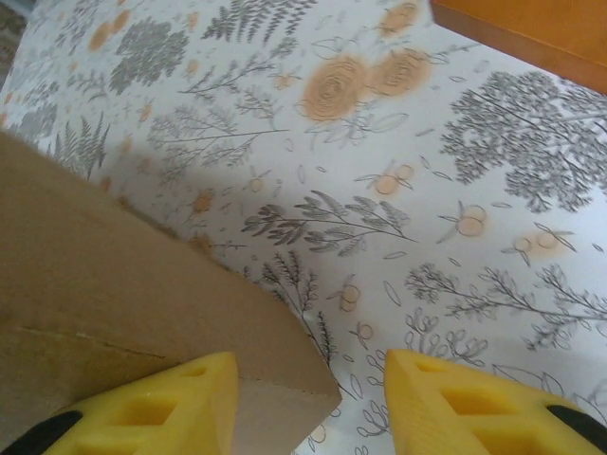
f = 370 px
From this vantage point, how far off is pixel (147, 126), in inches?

13.1

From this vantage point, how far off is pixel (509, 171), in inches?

6.6

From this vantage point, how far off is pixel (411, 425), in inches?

2.9

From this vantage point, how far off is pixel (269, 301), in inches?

7.5

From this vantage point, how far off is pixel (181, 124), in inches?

12.1

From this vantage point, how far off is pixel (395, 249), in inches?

7.3

